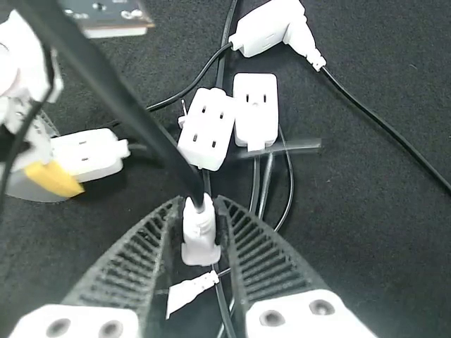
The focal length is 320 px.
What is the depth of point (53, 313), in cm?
7.4
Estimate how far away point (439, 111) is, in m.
0.23
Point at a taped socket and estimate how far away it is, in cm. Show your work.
Pixel: (254, 109)
Edges: (254, 73), (257, 150)
Span in the image = sqrt((257 - 254)^2 + (150 - 73)^2) = 77 px
True span ≈ 5.4 cm
Distance from the camera = focal length * true span / span in the image = 320 * 5.4 / 77 = 22.4 cm
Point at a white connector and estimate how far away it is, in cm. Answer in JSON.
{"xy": [270, 27], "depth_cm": 23.0}
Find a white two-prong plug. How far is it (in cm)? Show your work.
Pixel: (199, 235)
Edges: (182, 229), (215, 229)
Span in the image = 215 - 182 = 33 px
True span ≈ 1.3 cm
Distance from the camera = focal length * true span / span in the image = 320 * 1.3 / 33 = 12.6 cm
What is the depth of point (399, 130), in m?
0.23
